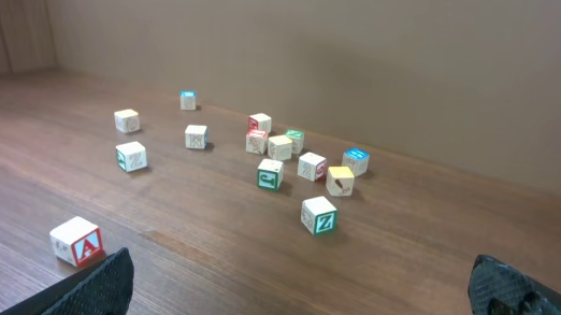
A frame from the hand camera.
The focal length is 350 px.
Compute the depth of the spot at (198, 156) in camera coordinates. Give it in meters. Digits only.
0.558
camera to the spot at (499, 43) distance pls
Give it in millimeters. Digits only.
483
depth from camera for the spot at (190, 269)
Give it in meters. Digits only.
0.347
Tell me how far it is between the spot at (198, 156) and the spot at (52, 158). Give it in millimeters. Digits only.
205
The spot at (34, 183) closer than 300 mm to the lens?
No
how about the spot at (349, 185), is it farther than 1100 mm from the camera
No
